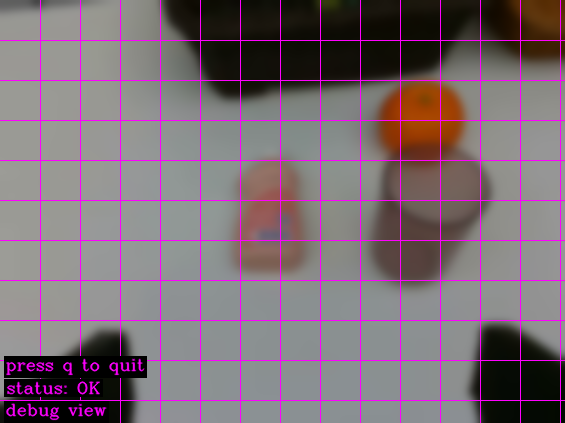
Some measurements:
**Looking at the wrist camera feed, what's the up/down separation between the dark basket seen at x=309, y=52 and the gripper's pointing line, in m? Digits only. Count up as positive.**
0.019

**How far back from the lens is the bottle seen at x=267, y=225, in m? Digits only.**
0.419

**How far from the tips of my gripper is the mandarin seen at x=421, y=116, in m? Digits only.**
0.374

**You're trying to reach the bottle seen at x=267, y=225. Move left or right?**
left

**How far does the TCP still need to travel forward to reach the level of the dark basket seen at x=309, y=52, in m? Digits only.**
0.418

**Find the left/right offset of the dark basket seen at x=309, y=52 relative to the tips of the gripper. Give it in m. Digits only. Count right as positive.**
0.020

